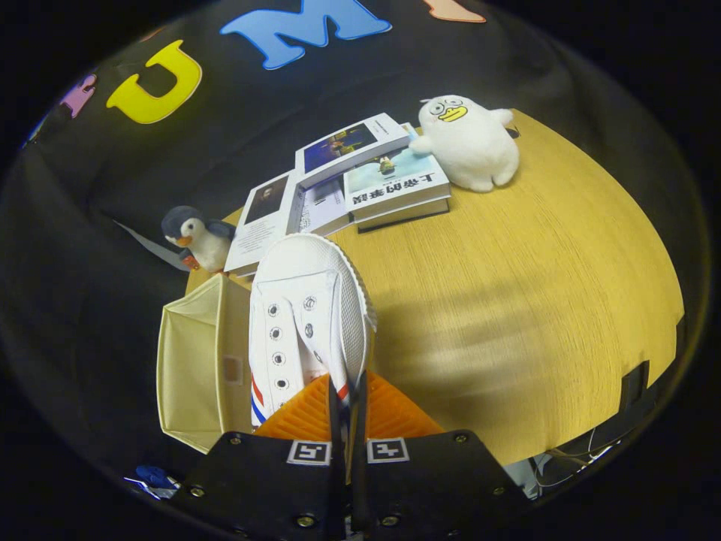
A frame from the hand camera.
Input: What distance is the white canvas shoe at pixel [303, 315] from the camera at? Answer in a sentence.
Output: The white canvas shoe at pixel [303, 315] sits 0.138 m from the camera.
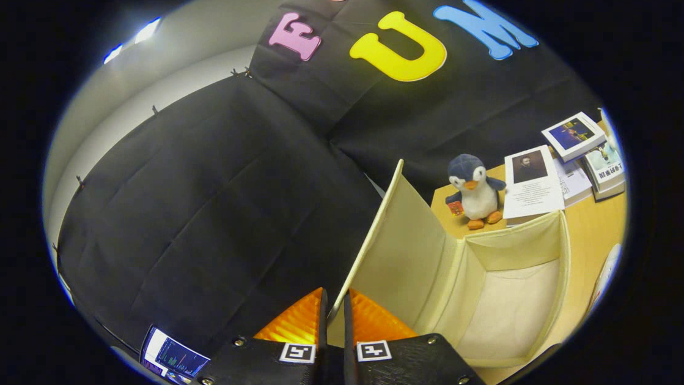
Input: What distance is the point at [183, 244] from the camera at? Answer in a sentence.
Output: The point at [183, 244] sits 0.522 m from the camera.
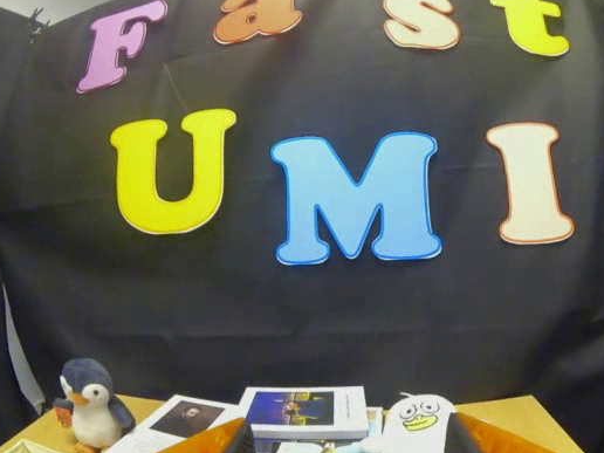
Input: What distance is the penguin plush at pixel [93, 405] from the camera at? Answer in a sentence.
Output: The penguin plush at pixel [93, 405] sits 0.550 m from the camera.
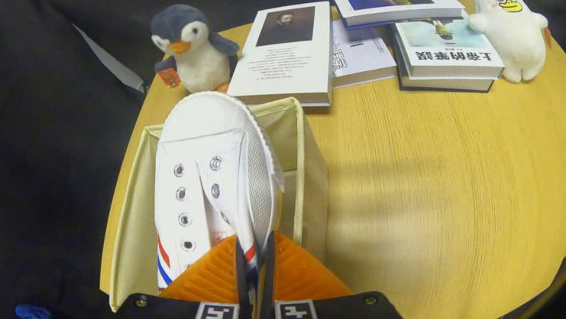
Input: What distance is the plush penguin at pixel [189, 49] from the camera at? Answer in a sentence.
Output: The plush penguin at pixel [189, 49] sits 0.370 m from the camera.
